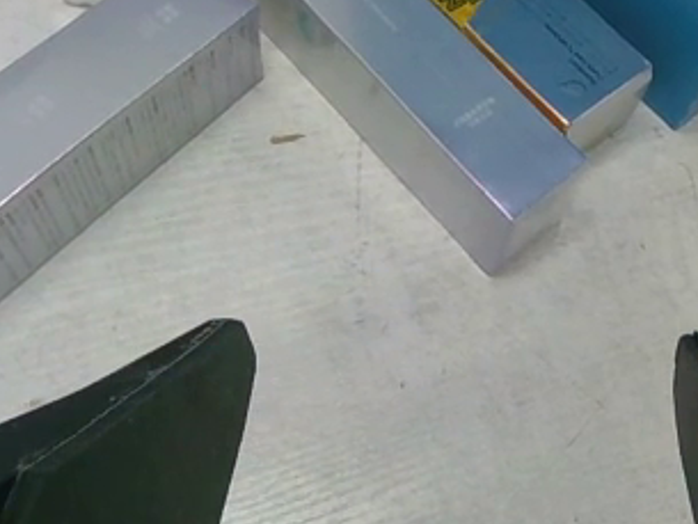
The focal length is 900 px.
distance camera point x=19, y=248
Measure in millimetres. About 297 mm from the camera.
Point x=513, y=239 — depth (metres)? Roughly 0.298 m from the viewpoint.
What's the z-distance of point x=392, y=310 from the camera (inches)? Approximately 12.3 in.
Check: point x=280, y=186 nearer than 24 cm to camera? nope
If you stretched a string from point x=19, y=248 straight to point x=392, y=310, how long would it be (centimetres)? Around 11.9 cm.
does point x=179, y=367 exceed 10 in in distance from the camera nope
